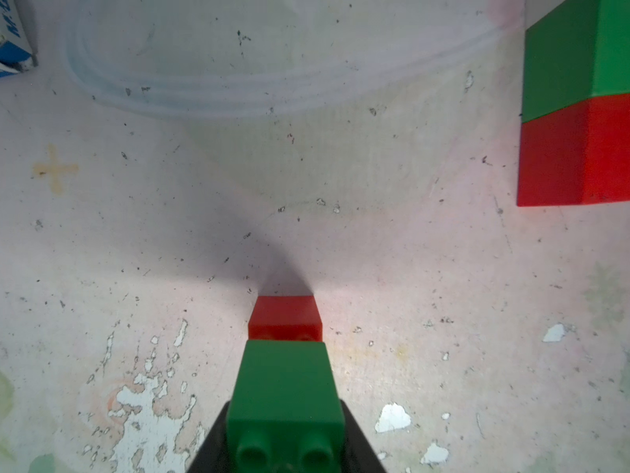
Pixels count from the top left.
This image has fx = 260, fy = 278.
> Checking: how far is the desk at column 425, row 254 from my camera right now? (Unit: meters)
0.150 meters
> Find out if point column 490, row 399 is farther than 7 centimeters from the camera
yes
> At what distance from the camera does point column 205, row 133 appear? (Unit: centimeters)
13.2 centimeters
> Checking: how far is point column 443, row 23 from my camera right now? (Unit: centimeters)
13.9 centimeters
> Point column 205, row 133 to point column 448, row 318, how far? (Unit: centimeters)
16.0 centimeters
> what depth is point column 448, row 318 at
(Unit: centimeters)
15.5 centimeters
